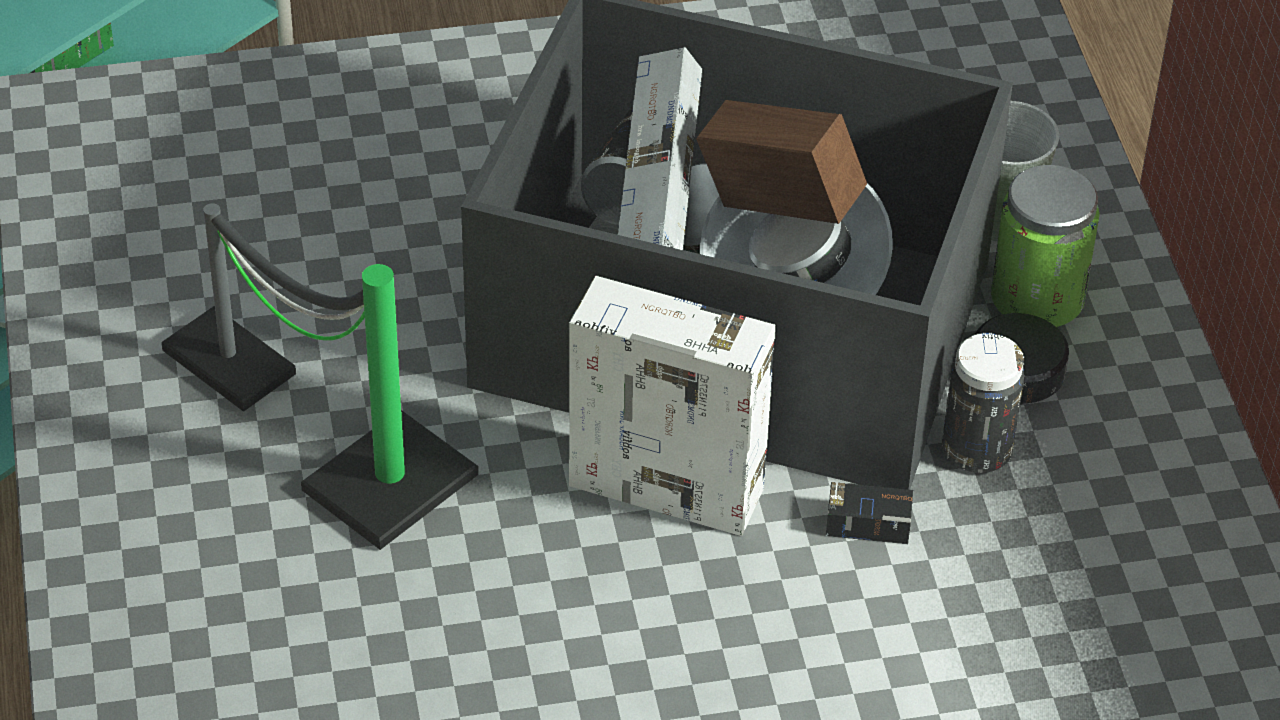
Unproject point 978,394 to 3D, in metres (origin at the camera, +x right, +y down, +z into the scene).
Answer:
(0.284, 0.029, 2.623)

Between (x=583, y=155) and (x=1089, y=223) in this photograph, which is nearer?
(x=1089, y=223)

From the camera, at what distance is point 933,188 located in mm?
2818

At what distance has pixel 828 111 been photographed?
2.792 m

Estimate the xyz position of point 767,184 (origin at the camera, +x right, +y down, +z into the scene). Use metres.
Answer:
(0.108, -0.148, 2.641)

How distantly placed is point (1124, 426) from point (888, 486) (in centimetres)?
22.6

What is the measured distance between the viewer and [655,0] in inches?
174.66

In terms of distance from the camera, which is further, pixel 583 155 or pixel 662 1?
pixel 662 1

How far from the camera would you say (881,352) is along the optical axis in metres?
2.563

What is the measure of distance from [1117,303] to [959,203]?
0.297m

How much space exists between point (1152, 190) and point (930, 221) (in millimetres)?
638

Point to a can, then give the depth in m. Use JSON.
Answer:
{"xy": [800, 247], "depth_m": 2.666}

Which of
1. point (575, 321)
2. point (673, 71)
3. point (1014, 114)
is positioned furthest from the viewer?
point (1014, 114)

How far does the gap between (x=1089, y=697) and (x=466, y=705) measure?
503 mm

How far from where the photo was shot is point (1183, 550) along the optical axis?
8.664 feet

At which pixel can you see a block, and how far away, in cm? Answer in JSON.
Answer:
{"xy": [782, 161], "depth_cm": 260.8}

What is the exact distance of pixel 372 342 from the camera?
2.535 metres

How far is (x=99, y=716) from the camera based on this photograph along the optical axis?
250.1 centimetres

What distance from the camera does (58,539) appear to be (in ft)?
8.621
